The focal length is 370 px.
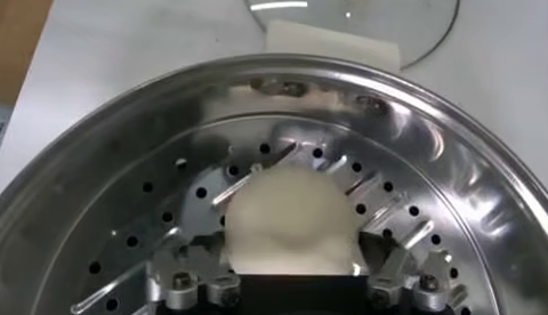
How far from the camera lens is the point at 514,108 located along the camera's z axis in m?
0.443

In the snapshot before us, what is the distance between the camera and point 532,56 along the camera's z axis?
0.462m

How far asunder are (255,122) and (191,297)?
0.126 meters

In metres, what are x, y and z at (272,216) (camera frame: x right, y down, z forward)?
(-0.001, 0.034, 0.217)

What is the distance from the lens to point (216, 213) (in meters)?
0.237

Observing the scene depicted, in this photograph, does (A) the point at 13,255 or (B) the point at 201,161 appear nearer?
(A) the point at 13,255

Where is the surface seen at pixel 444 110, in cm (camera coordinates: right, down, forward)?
(8.6, -2.4, 18.7)

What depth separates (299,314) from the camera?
0.457ft

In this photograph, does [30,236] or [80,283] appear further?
[80,283]

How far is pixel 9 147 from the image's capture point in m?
0.370

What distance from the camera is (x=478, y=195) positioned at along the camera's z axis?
208mm

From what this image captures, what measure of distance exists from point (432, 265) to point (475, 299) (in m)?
0.092

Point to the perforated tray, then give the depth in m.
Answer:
[135,249], 0.226 m

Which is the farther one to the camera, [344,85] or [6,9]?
[6,9]

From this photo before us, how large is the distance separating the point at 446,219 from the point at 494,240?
0.032 metres

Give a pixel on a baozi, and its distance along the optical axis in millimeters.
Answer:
(284,219), 215 millimeters

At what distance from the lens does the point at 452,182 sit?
8.66 inches

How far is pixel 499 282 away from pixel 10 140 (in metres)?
0.433

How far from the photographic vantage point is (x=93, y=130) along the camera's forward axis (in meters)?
0.166
